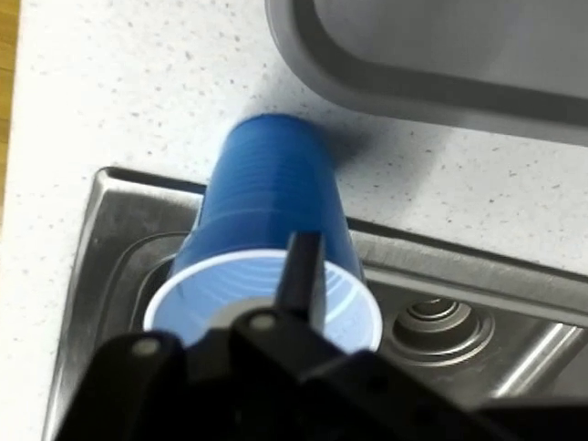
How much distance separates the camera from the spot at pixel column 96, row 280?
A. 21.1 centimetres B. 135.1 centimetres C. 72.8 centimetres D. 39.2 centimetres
D. 39.2 centimetres
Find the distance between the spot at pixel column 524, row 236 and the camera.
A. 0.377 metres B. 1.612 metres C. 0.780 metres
A. 0.377 metres
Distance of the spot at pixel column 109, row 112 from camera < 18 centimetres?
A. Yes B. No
B. No
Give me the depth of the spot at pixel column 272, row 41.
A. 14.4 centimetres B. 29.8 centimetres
B. 29.8 centimetres
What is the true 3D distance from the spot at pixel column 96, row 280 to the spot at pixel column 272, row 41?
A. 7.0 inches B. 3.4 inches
A. 7.0 inches
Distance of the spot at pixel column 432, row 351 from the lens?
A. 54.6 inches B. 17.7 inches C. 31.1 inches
B. 17.7 inches
